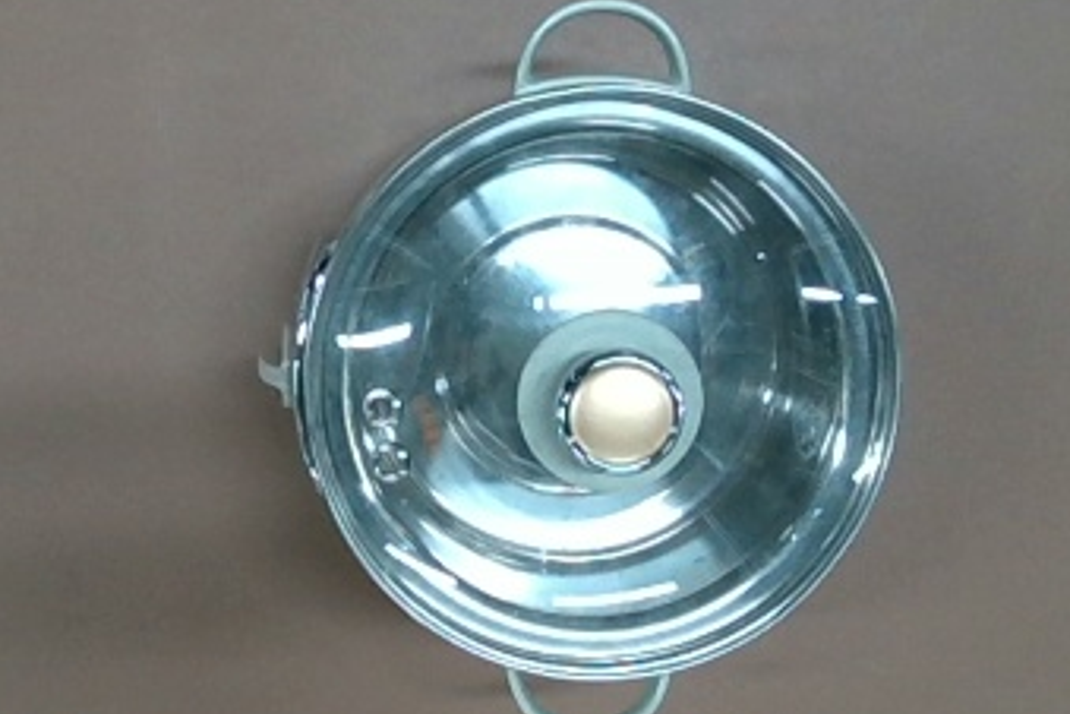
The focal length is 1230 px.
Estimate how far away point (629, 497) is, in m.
0.556
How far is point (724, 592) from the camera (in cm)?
52.0
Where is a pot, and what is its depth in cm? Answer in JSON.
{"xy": [604, 405], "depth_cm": 44.2}
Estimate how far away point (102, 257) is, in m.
0.613
